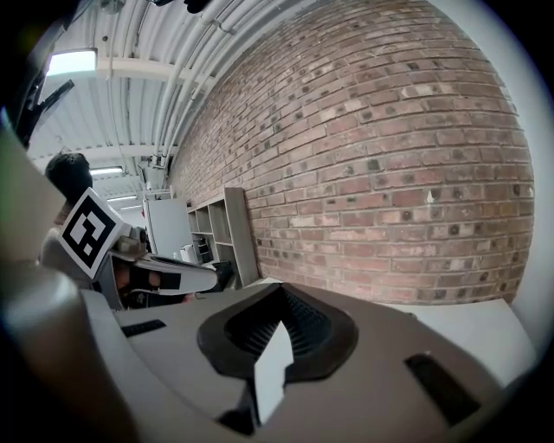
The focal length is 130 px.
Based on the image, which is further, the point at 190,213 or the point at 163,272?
the point at 190,213

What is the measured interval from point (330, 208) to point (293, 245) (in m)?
0.250

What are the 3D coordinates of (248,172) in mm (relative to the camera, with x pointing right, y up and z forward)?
(-187, 286, 735)

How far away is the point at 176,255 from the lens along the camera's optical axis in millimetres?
1021

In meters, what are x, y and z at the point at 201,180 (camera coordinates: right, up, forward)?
(-0.816, 0.425, 1.215)

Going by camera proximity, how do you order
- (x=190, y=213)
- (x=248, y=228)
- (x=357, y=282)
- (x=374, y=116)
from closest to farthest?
(x=374, y=116) → (x=357, y=282) → (x=248, y=228) → (x=190, y=213)

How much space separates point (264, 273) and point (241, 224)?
347mm

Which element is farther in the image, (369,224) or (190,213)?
(190,213)

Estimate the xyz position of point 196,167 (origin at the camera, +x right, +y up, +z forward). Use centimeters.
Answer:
(-92.5, 60.1, 126.5)

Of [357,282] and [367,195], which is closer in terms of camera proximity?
[367,195]

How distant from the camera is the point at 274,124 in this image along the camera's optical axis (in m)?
0.561

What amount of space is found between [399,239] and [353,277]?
0.736 ft

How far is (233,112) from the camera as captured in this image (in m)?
0.747

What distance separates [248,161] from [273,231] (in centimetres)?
43.2

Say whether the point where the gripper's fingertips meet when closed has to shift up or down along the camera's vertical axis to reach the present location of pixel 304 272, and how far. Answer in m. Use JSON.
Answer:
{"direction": "down", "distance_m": 0.194}

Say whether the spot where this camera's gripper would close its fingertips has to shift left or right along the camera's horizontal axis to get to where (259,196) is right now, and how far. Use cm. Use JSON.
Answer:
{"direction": "left", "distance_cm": 10.5}

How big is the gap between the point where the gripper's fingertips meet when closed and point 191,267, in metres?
0.103

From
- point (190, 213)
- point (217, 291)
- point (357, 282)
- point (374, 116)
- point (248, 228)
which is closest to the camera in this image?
point (374, 116)

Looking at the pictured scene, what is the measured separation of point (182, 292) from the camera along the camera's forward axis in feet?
0.394

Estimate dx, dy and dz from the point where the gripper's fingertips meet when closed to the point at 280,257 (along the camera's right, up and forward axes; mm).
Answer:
(9, -142, 583)

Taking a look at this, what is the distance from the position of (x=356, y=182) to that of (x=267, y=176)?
413 millimetres

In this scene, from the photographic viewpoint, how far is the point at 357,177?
397mm

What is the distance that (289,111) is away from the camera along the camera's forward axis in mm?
497

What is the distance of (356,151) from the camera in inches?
14.98

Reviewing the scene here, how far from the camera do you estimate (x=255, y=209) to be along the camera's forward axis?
29.32 inches

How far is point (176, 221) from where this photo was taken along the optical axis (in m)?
1.313

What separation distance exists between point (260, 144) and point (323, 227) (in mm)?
536
